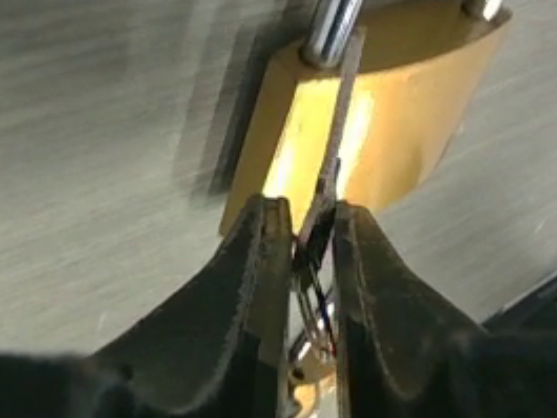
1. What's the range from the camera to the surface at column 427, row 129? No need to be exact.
Around 18 cm.
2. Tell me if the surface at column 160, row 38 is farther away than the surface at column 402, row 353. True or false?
True.
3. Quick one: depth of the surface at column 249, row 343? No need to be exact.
Around 9 cm.
